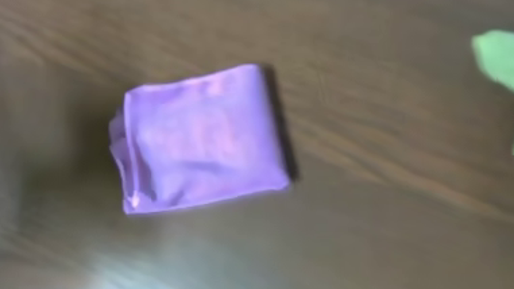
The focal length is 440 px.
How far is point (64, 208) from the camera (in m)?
0.418
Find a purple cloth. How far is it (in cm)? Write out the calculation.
Position in the image: (196, 151)
Endpoints: (115, 157), (275, 124)
Size in the image = sqrt((275 - 115)**2 + (157 - 124)**2) = 163 px
Real size ~ 15.9 cm
Depth = focal length * real size / size in the image = 440 * 15.9 / 163 = 42.9 cm
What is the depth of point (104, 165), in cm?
42.9
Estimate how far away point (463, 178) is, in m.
0.437
